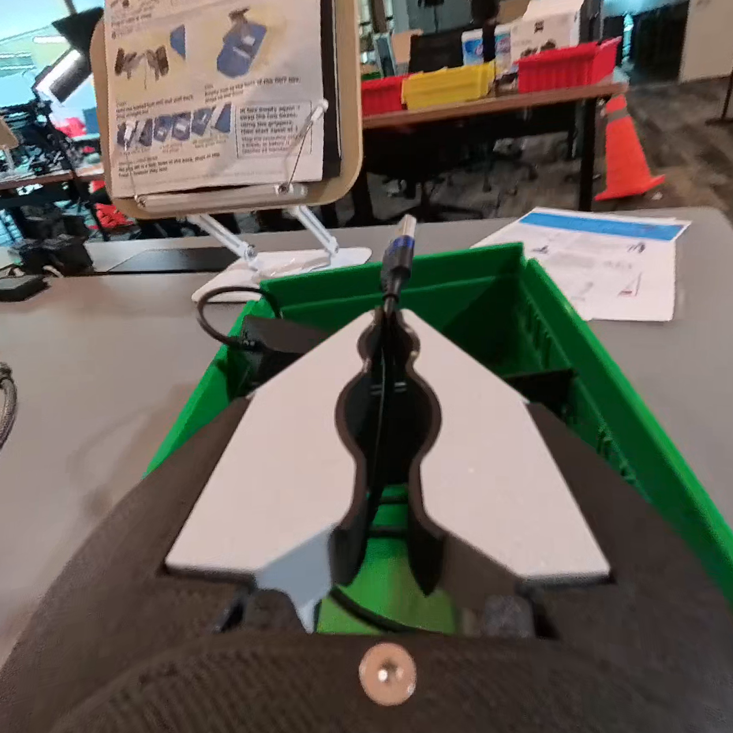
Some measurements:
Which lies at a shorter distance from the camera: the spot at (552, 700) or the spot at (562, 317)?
The spot at (552, 700)
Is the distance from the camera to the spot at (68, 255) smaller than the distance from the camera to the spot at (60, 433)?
No
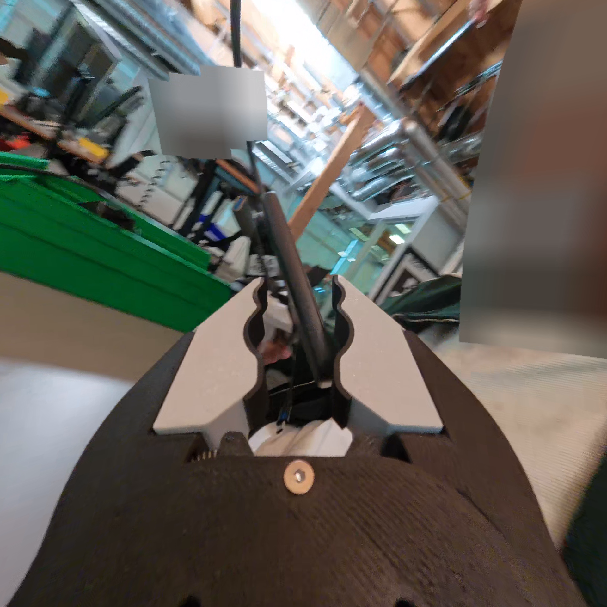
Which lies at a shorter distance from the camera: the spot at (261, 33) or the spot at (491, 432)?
The spot at (491, 432)
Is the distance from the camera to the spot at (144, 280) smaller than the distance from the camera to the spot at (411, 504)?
No
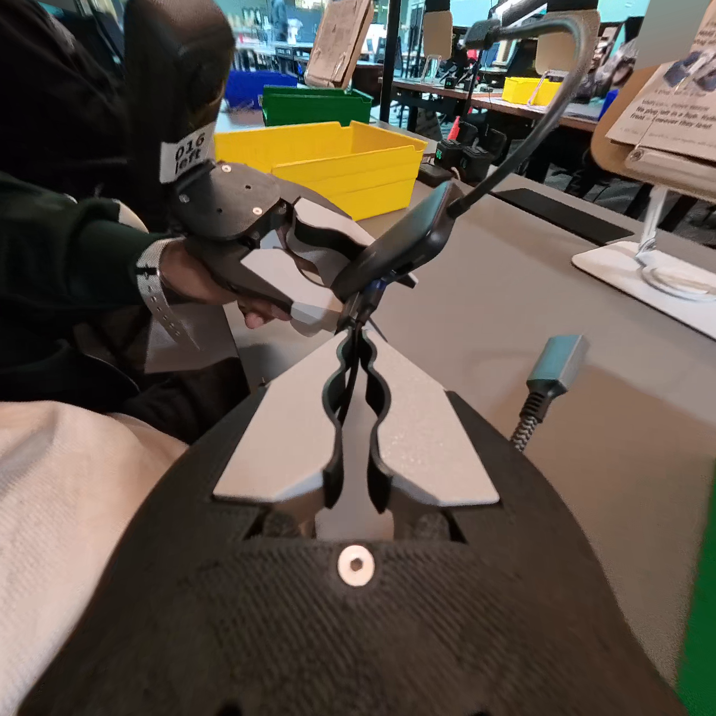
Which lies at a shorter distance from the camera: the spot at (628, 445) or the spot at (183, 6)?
The spot at (183, 6)
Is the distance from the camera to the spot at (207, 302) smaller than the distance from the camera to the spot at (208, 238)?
No
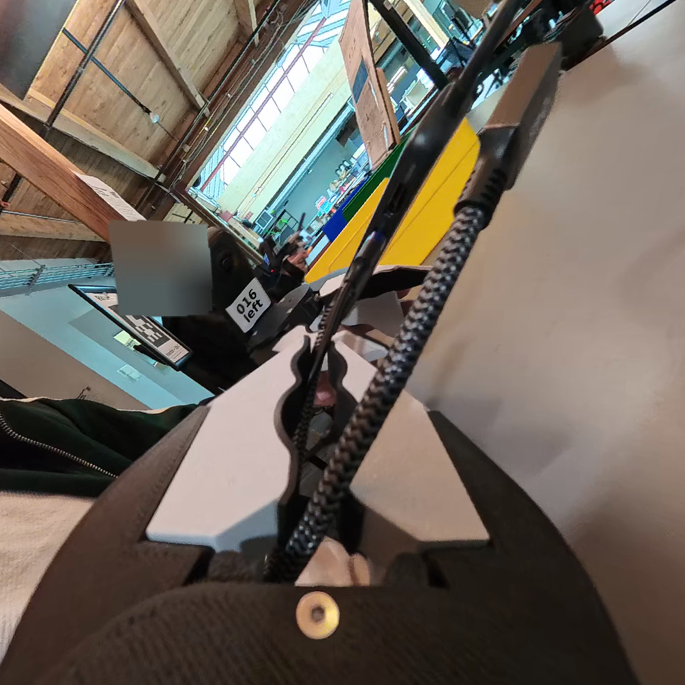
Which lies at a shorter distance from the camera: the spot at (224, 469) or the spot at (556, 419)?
The spot at (224, 469)
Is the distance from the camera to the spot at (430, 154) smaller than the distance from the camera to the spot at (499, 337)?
Yes
